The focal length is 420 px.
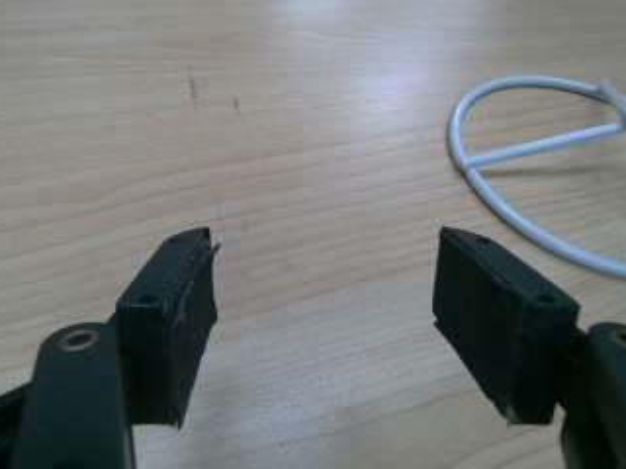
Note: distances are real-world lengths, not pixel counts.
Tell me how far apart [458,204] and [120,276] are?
0.14 metres

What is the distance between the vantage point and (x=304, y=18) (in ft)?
0.90

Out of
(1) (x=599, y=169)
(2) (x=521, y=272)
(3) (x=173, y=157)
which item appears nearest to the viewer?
(2) (x=521, y=272)

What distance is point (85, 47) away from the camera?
0.754 feet

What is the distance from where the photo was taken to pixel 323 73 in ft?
0.79

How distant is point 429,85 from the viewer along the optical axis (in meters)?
0.25

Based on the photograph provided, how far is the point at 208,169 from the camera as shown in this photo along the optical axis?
0.19 m

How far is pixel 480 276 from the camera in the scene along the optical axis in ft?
0.28

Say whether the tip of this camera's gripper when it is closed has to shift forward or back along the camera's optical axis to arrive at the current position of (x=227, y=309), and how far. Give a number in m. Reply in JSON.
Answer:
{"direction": "forward", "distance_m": 0.037}

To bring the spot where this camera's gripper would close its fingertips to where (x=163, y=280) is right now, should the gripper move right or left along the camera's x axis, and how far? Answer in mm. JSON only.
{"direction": "left", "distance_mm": 28}

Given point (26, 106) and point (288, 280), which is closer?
point (288, 280)

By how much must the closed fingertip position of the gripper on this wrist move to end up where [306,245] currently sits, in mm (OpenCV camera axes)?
(-4, -2, 57)

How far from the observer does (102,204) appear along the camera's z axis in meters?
0.17

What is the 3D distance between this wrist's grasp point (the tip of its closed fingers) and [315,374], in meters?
0.05

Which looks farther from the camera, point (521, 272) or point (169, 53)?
point (169, 53)

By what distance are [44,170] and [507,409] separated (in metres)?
0.19

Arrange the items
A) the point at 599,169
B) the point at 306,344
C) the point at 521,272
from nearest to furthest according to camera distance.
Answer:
1. the point at 521,272
2. the point at 306,344
3. the point at 599,169

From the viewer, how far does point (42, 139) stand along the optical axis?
0.608ft

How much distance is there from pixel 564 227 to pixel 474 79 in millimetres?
109

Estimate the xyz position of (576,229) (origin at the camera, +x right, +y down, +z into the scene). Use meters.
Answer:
(0.114, -0.002, 0.194)

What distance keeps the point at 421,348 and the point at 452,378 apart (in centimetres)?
1.3

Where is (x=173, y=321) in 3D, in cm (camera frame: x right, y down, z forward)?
(-2.4, 1.5, 7.0)

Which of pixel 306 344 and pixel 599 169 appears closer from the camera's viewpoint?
pixel 306 344

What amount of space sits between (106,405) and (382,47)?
0.862 ft

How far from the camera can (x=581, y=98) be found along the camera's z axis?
10.10 inches

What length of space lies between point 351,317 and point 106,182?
117mm

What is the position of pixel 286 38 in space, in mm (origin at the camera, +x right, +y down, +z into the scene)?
(-17, -121, 259)
